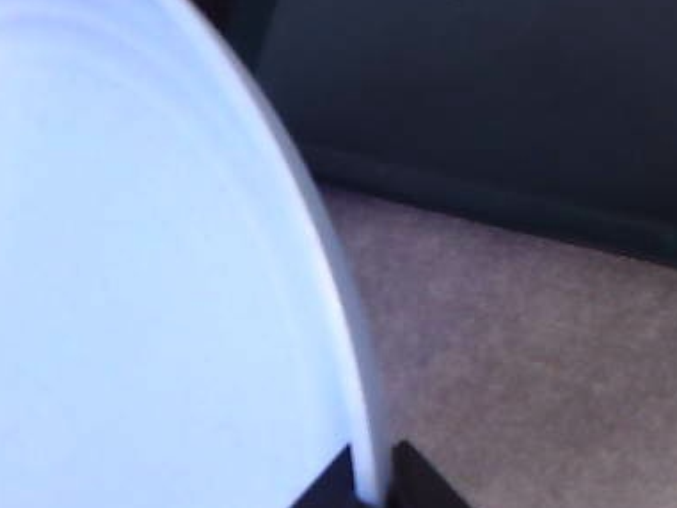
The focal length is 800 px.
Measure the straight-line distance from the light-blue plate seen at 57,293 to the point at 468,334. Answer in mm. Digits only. 165
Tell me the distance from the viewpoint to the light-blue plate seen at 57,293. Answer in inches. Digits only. 6.3
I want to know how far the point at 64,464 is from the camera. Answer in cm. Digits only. 16.8
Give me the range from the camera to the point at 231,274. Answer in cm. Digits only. 13.1
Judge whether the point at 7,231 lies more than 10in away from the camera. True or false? False
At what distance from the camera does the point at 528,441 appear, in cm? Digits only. 27.0
